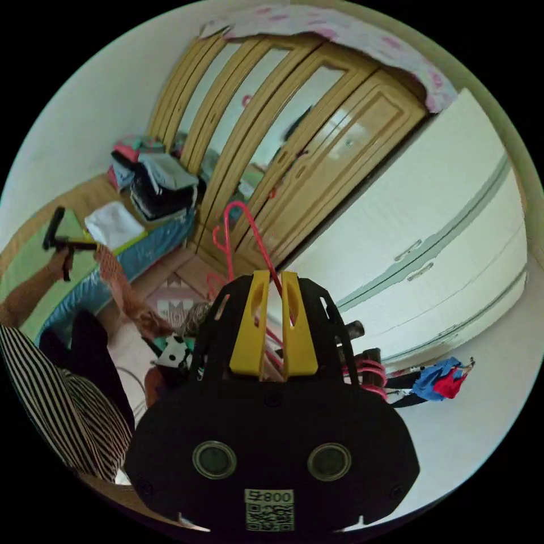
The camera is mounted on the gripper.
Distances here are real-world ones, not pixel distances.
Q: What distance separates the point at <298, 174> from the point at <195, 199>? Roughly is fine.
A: about 1.0 m
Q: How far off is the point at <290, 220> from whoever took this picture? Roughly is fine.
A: about 1.3 m
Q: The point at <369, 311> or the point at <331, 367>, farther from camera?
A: the point at <369, 311>
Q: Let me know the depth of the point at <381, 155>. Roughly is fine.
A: about 0.8 m
